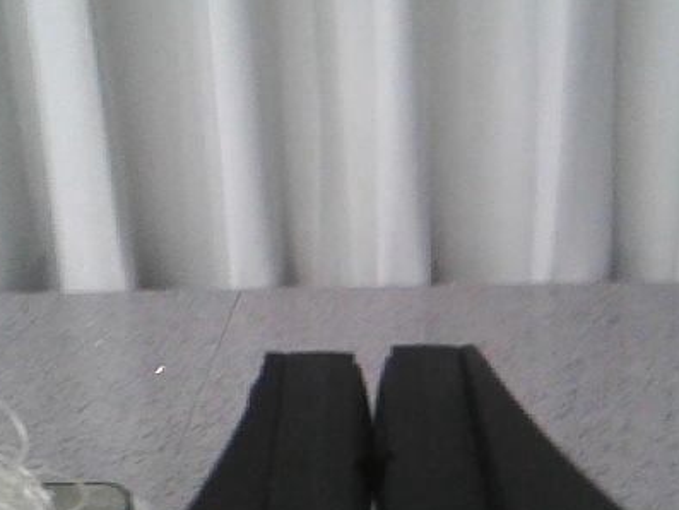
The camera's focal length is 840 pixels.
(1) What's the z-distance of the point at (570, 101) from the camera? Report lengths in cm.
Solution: about 68.9 cm
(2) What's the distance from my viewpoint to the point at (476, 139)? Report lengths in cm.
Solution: about 73.2 cm
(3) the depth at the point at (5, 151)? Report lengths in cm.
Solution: about 75.3 cm
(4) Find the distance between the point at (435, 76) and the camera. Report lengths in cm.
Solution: about 71.1 cm
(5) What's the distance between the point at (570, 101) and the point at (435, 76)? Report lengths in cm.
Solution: about 11.5 cm
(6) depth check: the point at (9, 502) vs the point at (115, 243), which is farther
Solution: the point at (115, 243)
